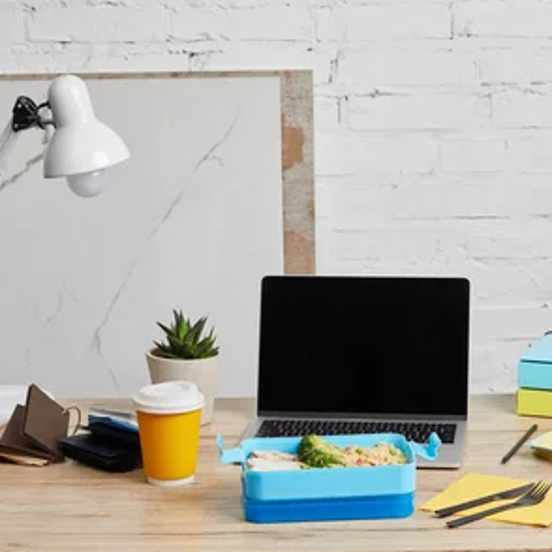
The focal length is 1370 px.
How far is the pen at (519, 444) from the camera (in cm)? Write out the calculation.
Opposite edges: (537, 424), (501, 464)
Actual size across the line of sight: about 8.5 cm
Size in pixels = sqrt((537 - 501)^2 + (464 - 424)^2) = 54 px
Depth = focal length * actual size / size in pixels = 1370 * 8.5 / 54 = 215.6 cm
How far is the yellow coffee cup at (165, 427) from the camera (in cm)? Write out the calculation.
Opposite edges: (170, 381), (170, 486)
Actual size across the line of sight: about 14.8 cm
Size in pixels = 486 - 381 = 105 px
Depth = focal length * actual size / size in pixels = 1370 * 14.8 / 105 = 193.1 cm
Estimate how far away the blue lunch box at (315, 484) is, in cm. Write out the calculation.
Opposite edges: (218, 456), (438, 452)
Actual size across the line of sight: about 29.1 cm
Size in pixels = sqrt((438 - 218)^2 + (456 - 452)^2) = 220 px
Depth = focal length * actual size / size in pixels = 1370 * 29.1 / 220 = 181.2 cm
